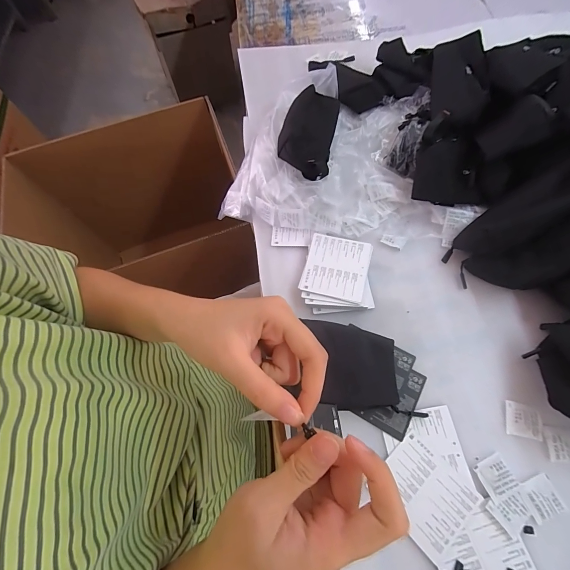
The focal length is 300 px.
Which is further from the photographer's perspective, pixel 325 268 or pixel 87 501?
pixel 325 268

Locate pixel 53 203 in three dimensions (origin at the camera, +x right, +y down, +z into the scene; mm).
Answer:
(-795, -279, 1022)

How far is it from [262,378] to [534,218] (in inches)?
16.46

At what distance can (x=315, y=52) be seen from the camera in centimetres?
67.2

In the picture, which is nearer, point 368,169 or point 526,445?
point 526,445

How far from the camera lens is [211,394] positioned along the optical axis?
34.8 centimetres

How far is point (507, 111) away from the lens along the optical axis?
1.421 ft

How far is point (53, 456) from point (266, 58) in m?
0.81

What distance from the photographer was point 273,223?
1.638 feet

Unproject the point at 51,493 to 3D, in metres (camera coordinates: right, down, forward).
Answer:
(-0.143, 0.127, 0.182)

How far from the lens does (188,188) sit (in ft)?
3.62

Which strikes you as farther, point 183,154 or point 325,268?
point 183,154

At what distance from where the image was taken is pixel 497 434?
14.42 inches

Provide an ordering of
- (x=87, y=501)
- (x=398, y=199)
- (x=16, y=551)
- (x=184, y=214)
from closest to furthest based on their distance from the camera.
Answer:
(x=16, y=551), (x=87, y=501), (x=398, y=199), (x=184, y=214)

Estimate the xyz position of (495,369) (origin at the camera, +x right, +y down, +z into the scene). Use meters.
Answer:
(0.279, 0.112, 0.394)

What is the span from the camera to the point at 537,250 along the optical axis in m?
0.38

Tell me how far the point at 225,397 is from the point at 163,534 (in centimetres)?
13.6

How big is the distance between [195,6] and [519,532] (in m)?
1.98

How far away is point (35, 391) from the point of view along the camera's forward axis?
0.18 metres

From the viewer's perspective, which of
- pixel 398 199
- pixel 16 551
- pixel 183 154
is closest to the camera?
pixel 16 551

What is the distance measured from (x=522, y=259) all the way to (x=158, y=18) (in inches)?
68.73

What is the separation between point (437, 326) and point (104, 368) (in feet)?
1.34

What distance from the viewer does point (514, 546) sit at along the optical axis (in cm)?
32.6
